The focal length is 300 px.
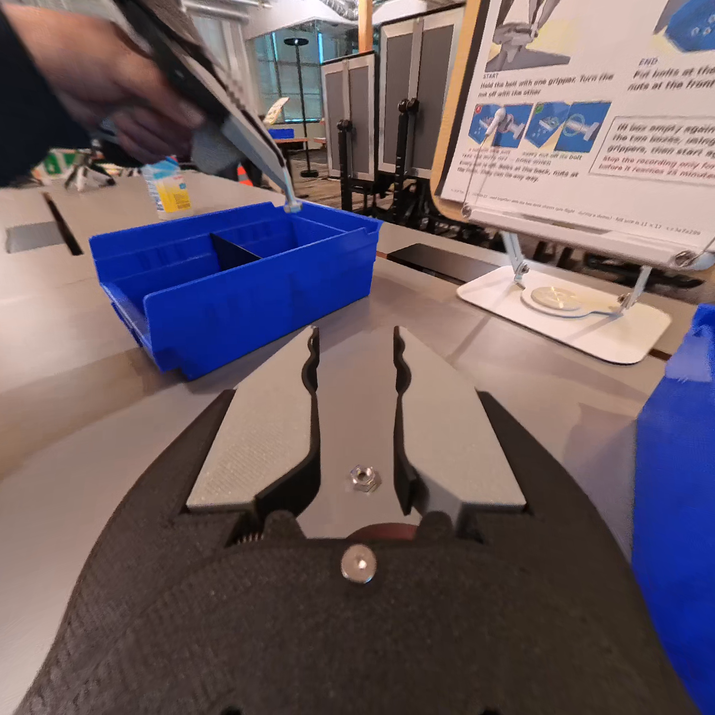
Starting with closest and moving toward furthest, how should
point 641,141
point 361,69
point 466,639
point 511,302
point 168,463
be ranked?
point 466,639, point 168,463, point 641,141, point 511,302, point 361,69

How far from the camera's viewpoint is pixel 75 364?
1.080 feet

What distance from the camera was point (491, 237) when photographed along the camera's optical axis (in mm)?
2703

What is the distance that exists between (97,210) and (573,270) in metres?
2.76

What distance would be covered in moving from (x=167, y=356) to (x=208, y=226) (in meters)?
0.25

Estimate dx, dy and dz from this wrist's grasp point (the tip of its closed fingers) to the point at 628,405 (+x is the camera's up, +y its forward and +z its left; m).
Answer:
(-0.058, 0.118, -0.245)

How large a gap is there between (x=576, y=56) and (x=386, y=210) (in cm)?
296.7

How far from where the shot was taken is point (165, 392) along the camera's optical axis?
0.963 feet

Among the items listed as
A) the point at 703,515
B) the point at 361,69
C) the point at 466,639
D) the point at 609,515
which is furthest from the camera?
the point at 361,69

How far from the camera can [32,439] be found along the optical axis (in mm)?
253

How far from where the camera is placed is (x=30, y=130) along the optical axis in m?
0.22

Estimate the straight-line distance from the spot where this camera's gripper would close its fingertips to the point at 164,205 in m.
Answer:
0.85

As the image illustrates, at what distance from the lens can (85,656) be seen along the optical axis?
4.3 cm

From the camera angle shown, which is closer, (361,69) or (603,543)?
(603,543)

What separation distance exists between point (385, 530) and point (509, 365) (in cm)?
21.6

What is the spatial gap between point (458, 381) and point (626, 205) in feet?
0.91

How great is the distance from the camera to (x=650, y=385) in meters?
0.29

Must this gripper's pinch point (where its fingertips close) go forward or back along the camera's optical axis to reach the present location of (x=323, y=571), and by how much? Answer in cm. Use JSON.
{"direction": "back", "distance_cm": 10.4}

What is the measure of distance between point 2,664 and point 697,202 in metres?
0.51

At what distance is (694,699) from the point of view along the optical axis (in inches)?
3.86

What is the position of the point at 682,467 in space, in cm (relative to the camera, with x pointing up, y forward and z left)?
(-5.6, 15.2, -16.5)

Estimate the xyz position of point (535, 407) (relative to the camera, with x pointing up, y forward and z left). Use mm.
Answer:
(-45, 271, -160)

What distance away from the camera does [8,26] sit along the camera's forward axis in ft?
0.62

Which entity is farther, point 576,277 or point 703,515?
point 576,277

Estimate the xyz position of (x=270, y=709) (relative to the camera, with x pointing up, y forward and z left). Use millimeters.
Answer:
(-43, 36, 11)

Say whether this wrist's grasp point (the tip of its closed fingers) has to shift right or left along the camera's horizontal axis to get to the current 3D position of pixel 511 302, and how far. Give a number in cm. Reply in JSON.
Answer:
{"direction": "right", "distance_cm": 21.1}

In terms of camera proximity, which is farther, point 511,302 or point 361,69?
point 361,69
